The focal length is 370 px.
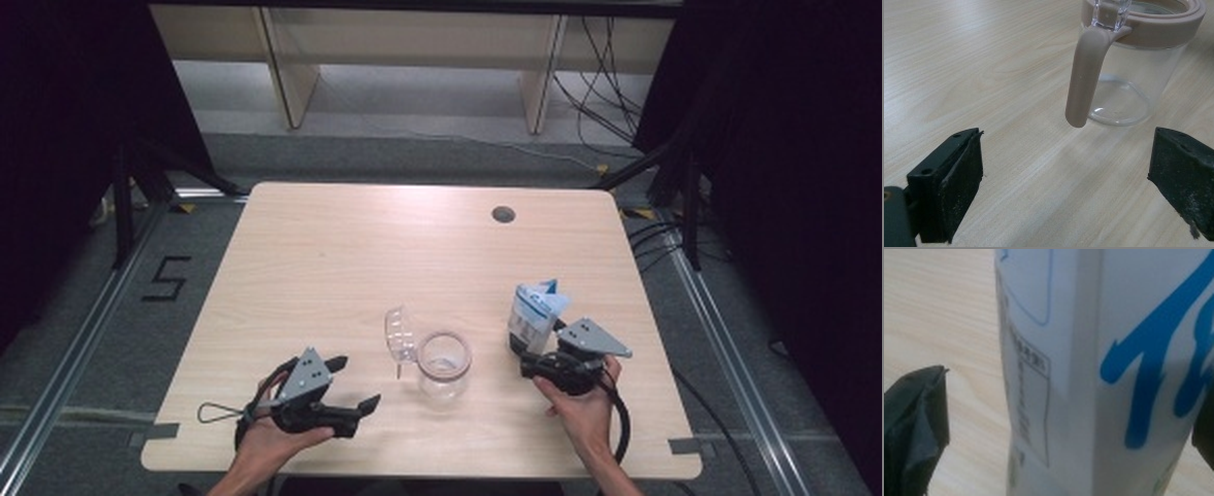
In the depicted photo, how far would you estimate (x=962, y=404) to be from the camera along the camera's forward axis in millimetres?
211

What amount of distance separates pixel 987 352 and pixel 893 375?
61 millimetres

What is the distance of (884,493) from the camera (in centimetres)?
6.8

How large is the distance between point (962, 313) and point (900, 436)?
0.23 metres

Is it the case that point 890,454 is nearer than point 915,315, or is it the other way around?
point 890,454

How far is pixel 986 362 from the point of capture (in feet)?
0.79

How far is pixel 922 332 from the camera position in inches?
10.52

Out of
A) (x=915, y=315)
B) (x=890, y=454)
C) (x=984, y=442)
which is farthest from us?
(x=915, y=315)

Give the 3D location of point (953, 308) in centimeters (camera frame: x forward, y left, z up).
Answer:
(29.2, 7.6, 5.1)

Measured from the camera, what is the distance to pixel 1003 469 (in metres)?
0.18

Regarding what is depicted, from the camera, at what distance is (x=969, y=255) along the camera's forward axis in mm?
373

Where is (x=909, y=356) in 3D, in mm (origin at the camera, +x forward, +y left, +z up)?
(245, 93, 11)

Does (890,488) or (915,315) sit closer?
(890,488)

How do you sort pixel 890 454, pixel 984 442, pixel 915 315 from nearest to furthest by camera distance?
pixel 890 454
pixel 984 442
pixel 915 315

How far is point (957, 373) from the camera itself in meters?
0.23

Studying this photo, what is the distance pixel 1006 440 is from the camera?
19.1cm

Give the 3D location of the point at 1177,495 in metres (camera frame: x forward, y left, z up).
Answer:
(0.169, -0.057, -0.055)

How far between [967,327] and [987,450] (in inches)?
4.57

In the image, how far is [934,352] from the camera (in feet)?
0.81

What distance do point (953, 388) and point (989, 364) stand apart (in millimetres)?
30

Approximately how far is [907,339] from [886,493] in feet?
0.69

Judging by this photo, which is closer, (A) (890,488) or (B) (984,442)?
(A) (890,488)

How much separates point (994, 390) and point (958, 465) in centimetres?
5.4
